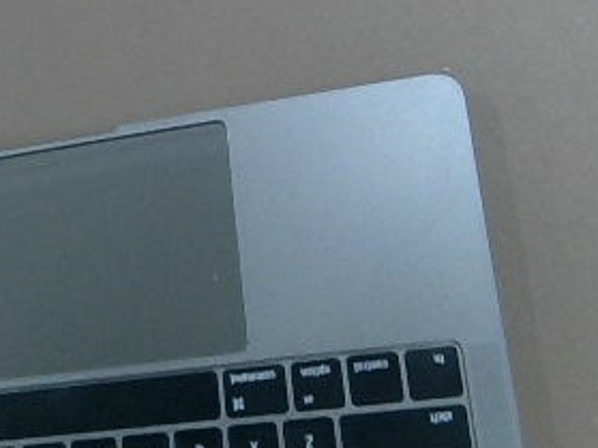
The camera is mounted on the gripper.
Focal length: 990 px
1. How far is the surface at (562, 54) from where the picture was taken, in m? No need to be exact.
Approximately 0.36 meters.
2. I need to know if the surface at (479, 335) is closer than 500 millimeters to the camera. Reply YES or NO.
YES.
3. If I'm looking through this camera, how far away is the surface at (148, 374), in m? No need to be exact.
Approximately 0.35 meters.
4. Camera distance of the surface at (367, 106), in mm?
Approximately 356 millimeters.
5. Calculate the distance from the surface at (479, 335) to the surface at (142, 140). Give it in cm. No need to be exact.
Approximately 14 centimeters.
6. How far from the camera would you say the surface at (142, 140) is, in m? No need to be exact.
Approximately 0.37 meters.
